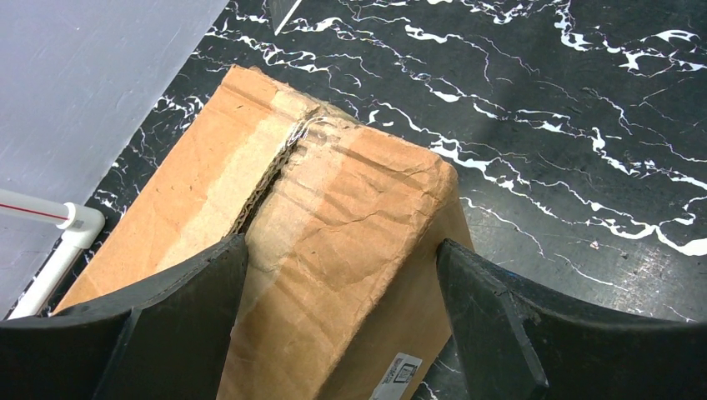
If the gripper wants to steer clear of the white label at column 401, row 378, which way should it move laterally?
Left
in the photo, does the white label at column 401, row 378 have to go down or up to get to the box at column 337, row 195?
Up
